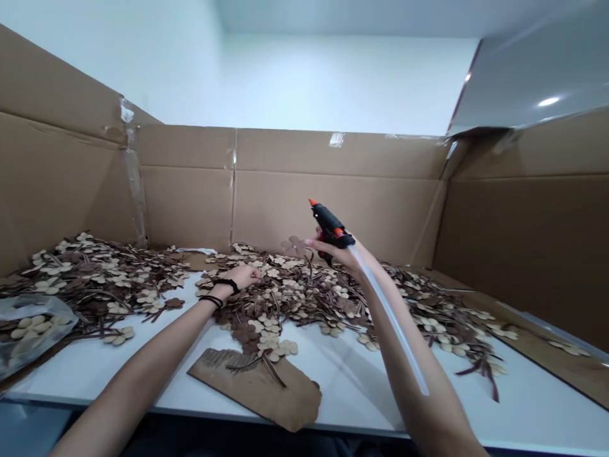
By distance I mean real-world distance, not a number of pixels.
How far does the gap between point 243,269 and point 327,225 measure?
0.28 m

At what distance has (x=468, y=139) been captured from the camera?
73.4cm

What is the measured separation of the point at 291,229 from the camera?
0.77 metres

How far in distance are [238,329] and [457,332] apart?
17.41 inches

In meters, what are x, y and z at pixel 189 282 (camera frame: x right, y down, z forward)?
(-0.329, 0.207, 0.519)

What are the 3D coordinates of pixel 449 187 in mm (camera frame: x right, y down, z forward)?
(482, -191, 812)

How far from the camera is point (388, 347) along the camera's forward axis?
28.3 cm

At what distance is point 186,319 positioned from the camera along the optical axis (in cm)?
29.7

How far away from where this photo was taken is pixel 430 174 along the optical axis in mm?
788

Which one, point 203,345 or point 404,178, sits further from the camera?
point 404,178

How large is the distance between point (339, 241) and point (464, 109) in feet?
7.95

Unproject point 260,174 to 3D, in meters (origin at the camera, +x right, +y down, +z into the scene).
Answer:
(-0.157, -0.258, 0.686)

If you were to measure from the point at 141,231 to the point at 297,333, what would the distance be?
2.343ft

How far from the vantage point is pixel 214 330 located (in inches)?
14.43

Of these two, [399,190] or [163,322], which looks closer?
[163,322]

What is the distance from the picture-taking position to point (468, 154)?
2.468 ft

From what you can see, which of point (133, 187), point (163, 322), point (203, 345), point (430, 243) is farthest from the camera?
point (430, 243)

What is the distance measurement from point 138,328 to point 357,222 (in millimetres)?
760

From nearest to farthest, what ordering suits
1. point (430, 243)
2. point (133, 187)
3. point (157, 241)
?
point (133, 187) < point (157, 241) < point (430, 243)

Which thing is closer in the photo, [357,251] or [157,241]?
[357,251]

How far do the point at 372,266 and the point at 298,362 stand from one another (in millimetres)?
254

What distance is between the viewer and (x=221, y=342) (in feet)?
1.13

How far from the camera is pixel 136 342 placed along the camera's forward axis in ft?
0.97
